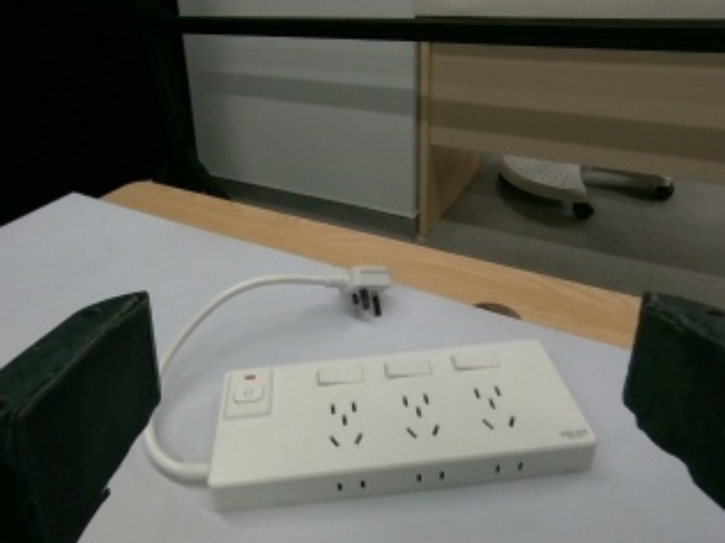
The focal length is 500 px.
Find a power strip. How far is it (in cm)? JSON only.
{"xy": [397, 419], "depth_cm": 29.1}
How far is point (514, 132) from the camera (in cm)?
141.1
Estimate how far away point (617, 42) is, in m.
0.88
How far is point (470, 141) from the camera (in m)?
1.49
